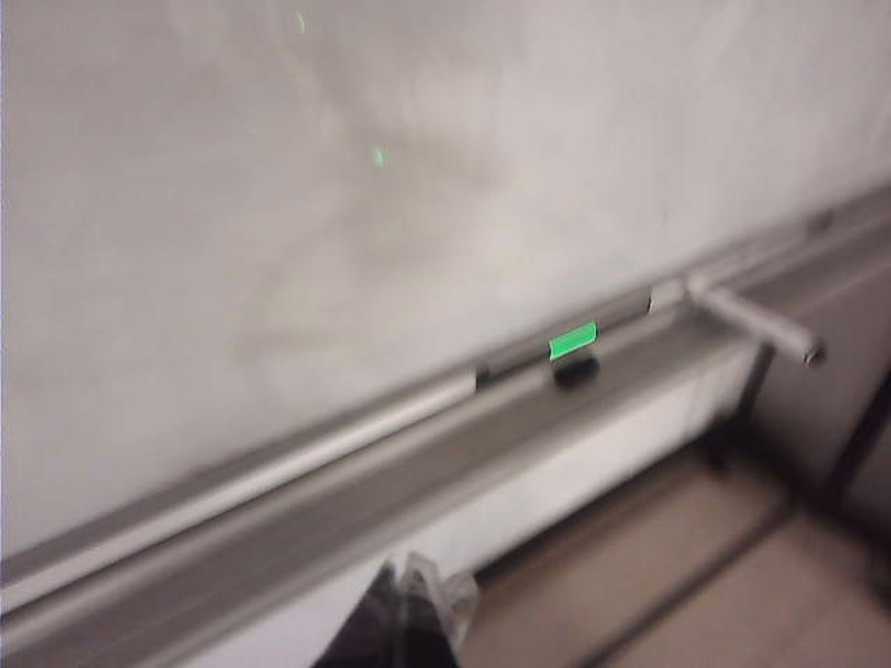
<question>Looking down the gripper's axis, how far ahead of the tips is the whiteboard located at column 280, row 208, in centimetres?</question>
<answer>21 cm</answer>
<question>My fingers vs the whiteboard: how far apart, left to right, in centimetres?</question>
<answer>Left 7 cm</answer>
